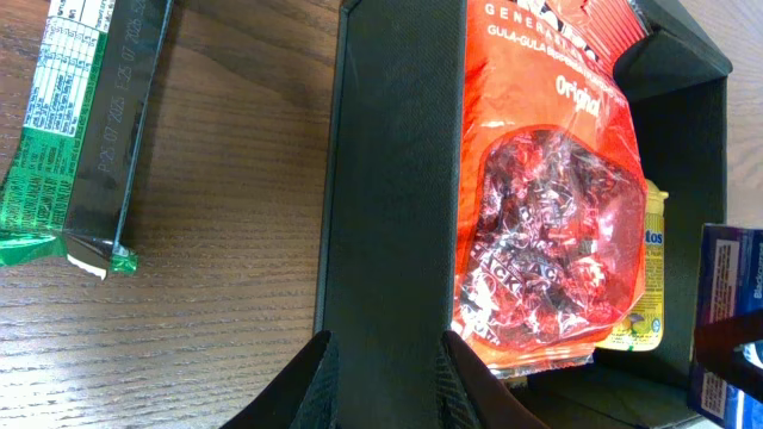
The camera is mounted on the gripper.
**Question:** Which is horizontally closer to the image's left edge, the yellow packet located at (x=637, y=333) or the long snack bar packet located at (x=67, y=184)?
**Answer:** the long snack bar packet

**Question:** Fill the blank with left or right so the sentence is correct for the camera view: 'The gripper is not to the ___ of the yellow packet located at (x=637, y=333).'
**Answer:** right

**Question:** Taking min over x of the image's centre point and the long snack bar packet located at (x=67, y=184), which would be picked, the object or the centre?
**Answer:** the object

